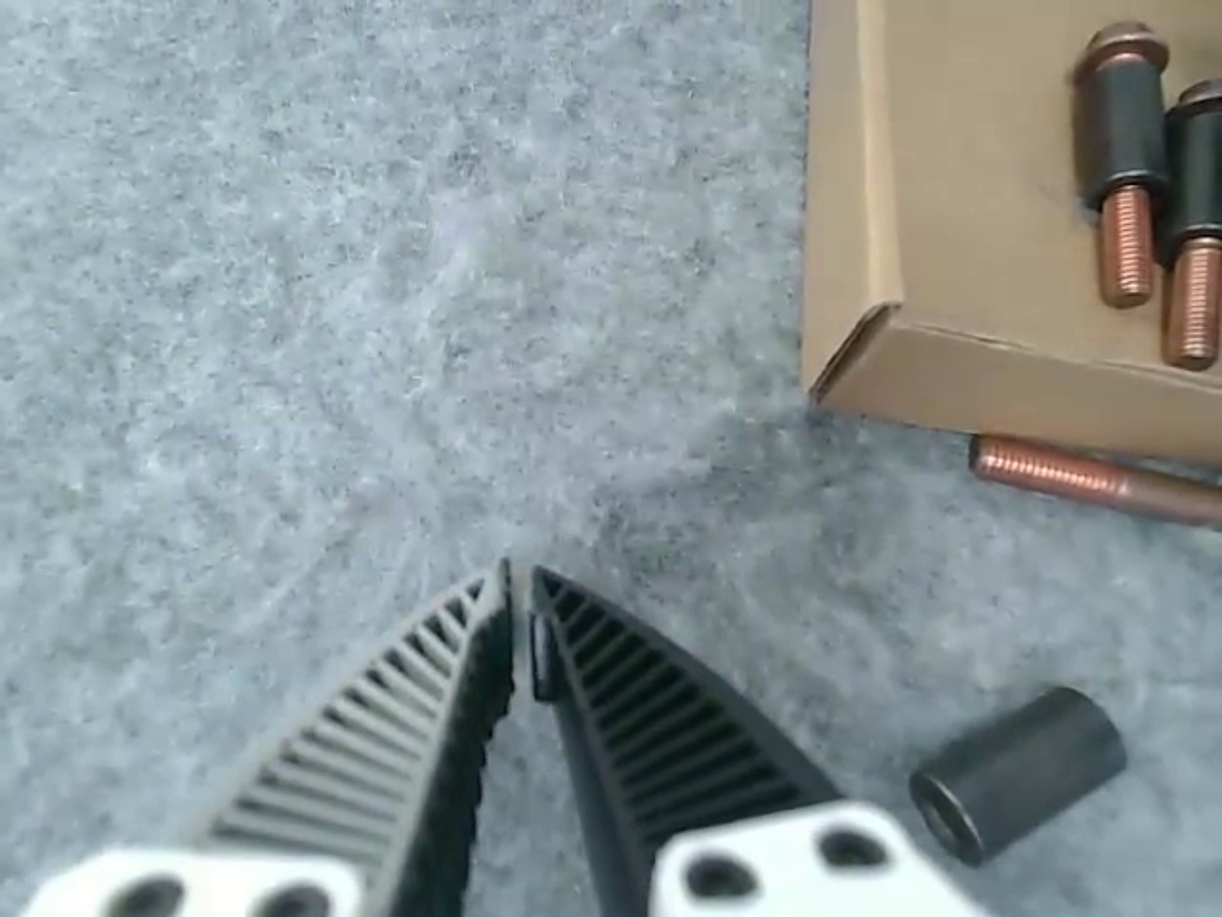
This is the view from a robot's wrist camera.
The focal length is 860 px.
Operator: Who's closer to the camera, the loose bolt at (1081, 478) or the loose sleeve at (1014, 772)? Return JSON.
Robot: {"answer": "loose sleeve"}
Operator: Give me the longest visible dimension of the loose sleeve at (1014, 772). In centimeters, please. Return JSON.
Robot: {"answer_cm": 3.6}
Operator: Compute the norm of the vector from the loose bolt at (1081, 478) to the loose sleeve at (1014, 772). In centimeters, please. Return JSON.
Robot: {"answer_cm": 6.2}
